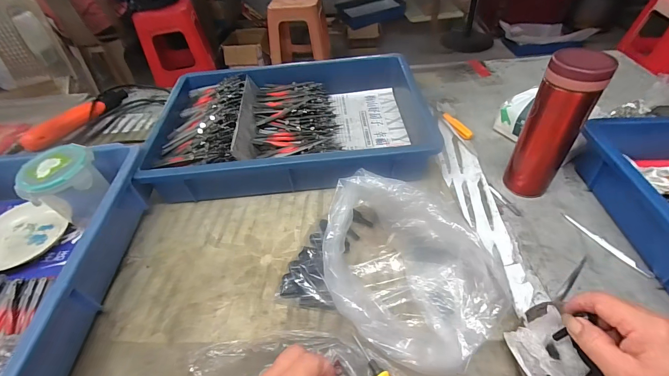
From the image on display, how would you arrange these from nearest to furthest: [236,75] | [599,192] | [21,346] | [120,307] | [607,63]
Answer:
[21,346], [607,63], [120,307], [599,192], [236,75]

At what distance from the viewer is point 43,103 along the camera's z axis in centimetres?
72.2

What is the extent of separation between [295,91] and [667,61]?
2.059 m

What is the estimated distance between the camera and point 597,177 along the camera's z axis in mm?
425

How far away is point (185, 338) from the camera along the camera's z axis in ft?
1.129

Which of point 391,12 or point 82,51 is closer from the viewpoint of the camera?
point 82,51

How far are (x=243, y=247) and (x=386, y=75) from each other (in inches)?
16.83

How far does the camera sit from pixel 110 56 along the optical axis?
174.1cm

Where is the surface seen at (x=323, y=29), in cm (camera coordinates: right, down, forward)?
(-6.2, -92.1, 183.7)

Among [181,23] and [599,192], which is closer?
[599,192]

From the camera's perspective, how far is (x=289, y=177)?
0.446 meters

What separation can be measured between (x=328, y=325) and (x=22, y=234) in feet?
1.493

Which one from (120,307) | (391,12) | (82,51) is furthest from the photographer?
(391,12)

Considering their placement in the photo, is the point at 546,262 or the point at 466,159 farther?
the point at 466,159

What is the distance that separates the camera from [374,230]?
0.426 m

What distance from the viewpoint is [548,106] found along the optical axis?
1.230 ft

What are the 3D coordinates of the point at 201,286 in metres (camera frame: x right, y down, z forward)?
(-0.162, 0.120, 0.386)

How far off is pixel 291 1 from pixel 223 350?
1910mm

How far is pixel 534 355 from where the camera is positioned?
0.298m

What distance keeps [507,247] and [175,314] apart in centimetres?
40.5

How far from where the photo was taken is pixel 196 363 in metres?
0.288

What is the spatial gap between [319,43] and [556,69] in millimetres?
1628

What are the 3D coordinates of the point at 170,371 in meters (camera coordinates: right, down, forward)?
(-0.165, 0.185, 0.320)
